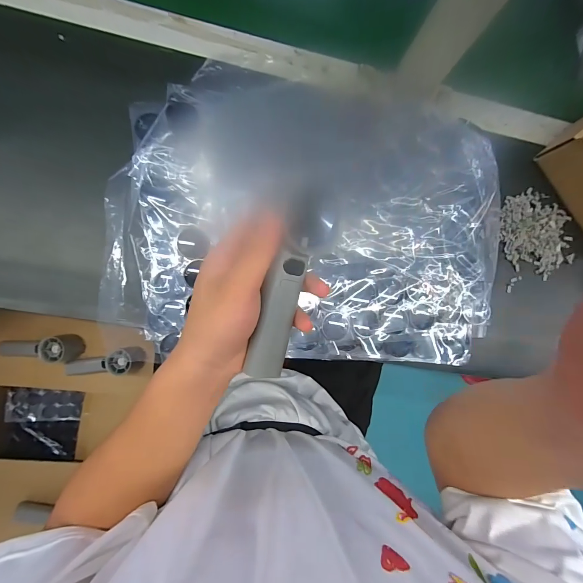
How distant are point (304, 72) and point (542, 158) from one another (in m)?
0.308

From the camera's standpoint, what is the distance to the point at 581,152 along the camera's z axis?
352mm

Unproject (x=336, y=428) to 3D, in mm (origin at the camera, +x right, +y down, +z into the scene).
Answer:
(65, 194, 446)

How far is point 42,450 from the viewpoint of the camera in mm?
817

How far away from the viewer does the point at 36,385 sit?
27.95 inches

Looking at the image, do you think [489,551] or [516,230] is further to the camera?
[516,230]

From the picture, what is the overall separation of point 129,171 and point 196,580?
31.5 cm

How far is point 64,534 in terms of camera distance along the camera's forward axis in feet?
0.813

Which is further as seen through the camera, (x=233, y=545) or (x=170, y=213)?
(x=170, y=213)

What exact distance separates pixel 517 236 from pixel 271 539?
422 mm

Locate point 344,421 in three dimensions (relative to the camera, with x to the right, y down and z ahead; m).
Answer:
(0.080, 0.195, 0.474)

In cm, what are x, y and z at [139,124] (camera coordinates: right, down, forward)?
(-14.8, -16.4, 31.4)

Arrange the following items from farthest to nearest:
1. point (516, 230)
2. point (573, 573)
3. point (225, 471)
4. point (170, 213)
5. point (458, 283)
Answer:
1. point (516, 230)
2. point (458, 283)
3. point (170, 213)
4. point (225, 471)
5. point (573, 573)

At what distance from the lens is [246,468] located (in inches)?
11.28

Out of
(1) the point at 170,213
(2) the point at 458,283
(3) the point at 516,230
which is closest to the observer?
(1) the point at 170,213

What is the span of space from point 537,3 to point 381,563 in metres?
0.742

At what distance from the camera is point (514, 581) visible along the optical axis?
19.6 centimetres

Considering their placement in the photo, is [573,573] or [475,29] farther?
[475,29]

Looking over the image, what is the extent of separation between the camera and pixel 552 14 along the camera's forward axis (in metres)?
0.474

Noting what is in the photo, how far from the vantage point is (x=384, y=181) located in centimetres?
34.7

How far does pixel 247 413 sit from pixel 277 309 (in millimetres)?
222

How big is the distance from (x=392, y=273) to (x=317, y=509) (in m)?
0.236

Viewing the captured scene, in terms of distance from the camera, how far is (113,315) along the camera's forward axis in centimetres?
28.8
